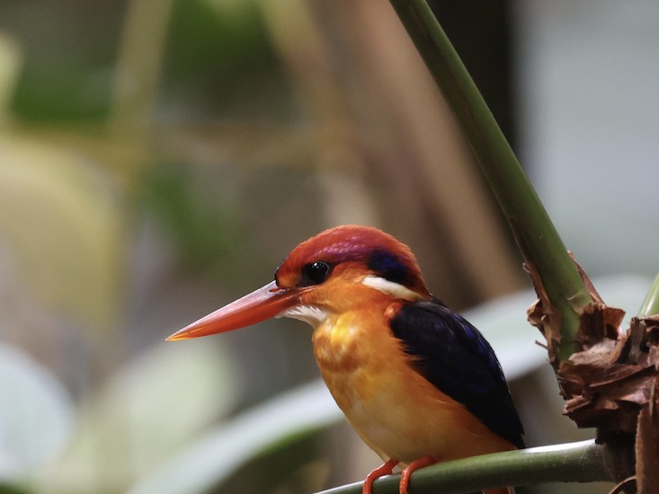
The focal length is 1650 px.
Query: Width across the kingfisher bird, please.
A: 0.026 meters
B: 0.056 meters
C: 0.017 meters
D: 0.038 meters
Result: D: 0.038 meters
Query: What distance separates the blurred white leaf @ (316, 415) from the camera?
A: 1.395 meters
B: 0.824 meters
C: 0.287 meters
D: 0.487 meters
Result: D: 0.487 meters
